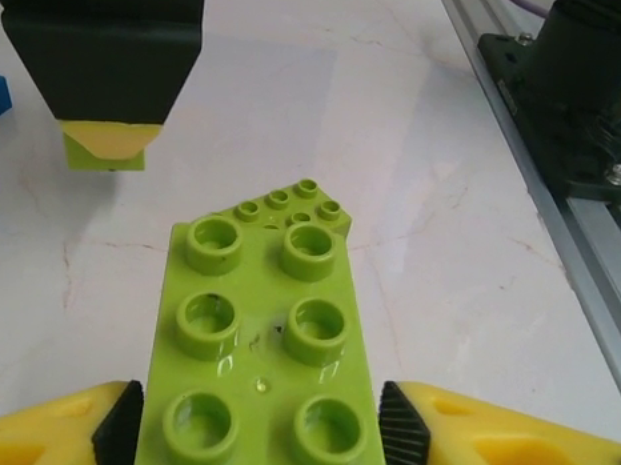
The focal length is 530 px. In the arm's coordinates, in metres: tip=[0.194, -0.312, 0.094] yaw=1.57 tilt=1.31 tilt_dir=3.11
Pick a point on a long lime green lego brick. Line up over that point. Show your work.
Long lime green lego brick: pixel (257, 361)
Spot straight below the gripper: (263, 408)
Gap right in the picture ~ -0.003 m
Gap up in the picture ~ -0.006 m, ignoring height (the point only appears above the landing spot because of the viewpoint)
Picture right, in the arm's axes = (cos(yaw), sin(yaw)) = (cos(1.57), sin(1.57)) = (0.001, 1.000)
Picture up, in the arm's axes = (-sin(yaw), cos(yaw)) = (-1.000, 0.001)
Move = gap right * picture right + gap up * picture up = -0.003 * (0.001, 1.000) + (-0.006) * (-1.000, 0.001) = (0.006, -0.003) m
New position = tip + move = (0.194, -0.312) + (0.006, -0.003) = (0.200, -0.315) m
Distance to move = sqrt(0.006**2 + (-0.003)**2) = 0.007 m
Lined up to begin with (within 0.02 m)? 0.007 < 0.02, so yes
